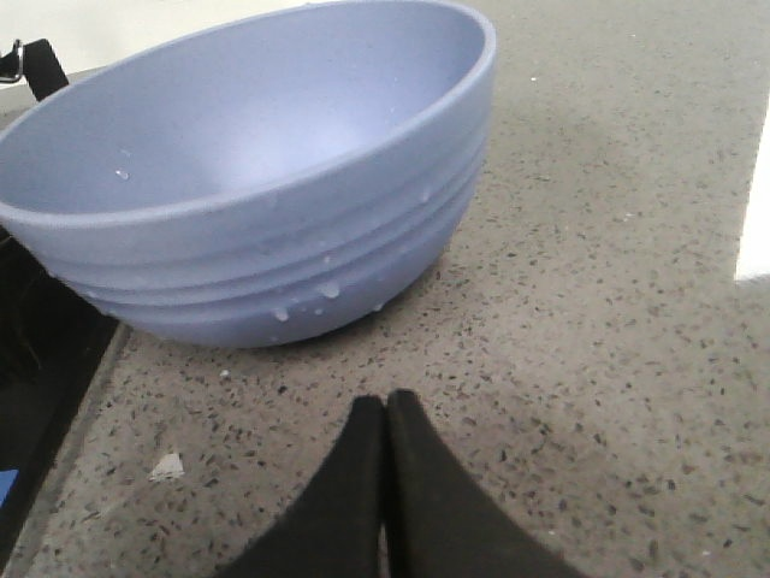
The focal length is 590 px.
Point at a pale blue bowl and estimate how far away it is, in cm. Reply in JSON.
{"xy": [253, 169], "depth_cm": 24.4}
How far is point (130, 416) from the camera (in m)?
0.179
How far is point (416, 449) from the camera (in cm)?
9.0
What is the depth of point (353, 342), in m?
0.185
